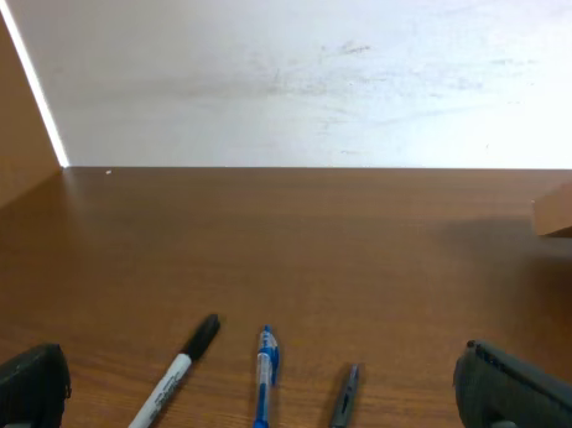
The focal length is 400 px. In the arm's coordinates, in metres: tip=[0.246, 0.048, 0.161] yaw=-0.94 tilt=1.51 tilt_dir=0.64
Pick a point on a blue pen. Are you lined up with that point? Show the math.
Blue pen: at (269, 345)
Where the gripper would land if lowered vertically: below the picture
Gap right in the picture ≈ -0.013 m
Gap up in the picture ≈ 0.157 m
Picture right, in the arm's axes = (cos(yaw), sin(yaw)) = (cos(-0.94), sin(-0.94)) = (0.590, -0.808)
Picture up, in the arm's axes = (-sin(yaw), cos(yaw)) = (0.808, 0.590)
Move = gap right × picture right + gap up × picture up = -0.013 × (0.590, -0.808) + 0.157 × (0.808, 0.590) = (0.119, 0.103) m
Goal = tip + move = (0.246, 0.048) + (0.119, 0.103) = (0.365, 0.151) m
Distance to move = √(0.119² + 0.103²) = 0.157 m
Lined up (within 0.02 m)? 0.157 ≥ 0.02, so no
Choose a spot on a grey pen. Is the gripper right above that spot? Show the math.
Grey pen: at (346, 401)
Where the gripper would land if lowered vertically: below the picture
Gap right in the picture ≈ 0.038 m
Gap up in the picture ≈ 0.106 m
Picture right, in the arm's axes = (cos(yaw), sin(yaw)) = (cos(-0.94), sin(-0.94)) = (0.590, -0.808)
Picture up, in the arm's axes = (-sin(yaw), cos(yaw)) = (0.808, 0.590)
Move = gap right × picture right + gap up × picture up = 0.038 × (0.590, -0.808) + 0.106 × (0.808, 0.590) = (0.108, 0.032) m
Goal = tip + move = (0.246, 0.048) + (0.108, 0.032) = (0.354, 0.080) m
Distance to move = √(0.108² + 0.032²) = 0.113 m
Lined up (within 0.02 m)? 0.113 ≥ 0.02, so no
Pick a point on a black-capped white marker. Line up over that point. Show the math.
Black-capped white marker: at (199, 342)
Where the gripper would land if lowered vertically: below the picture
Gap right in the picture ≈ -0.068 m
Gap up in the picture ≈ 0.164 m
Picture right, in the arm's axes = (cos(yaw), sin(yaw)) = (cos(-0.94), sin(-0.94)) = (0.590, -0.808)
Picture up, in the arm's axes = (-sin(yaw), cos(yaw)) = (0.808, 0.590)
Move = gap right × picture right + gap up × picture up = -0.068 × (0.590, -0.808) + 0.164 × (0.808, 0.590) = (0.092, 0.152) m
Goal = tip + move = (0.246, 0.048) + (0.092, 0.152) = (0.338, 0.200) m
Distance to move = √(0.092² + 0.152²) = 0.178 m
Lined up already (within 0.02 m)? 0.178 ≥ 0.02, so no
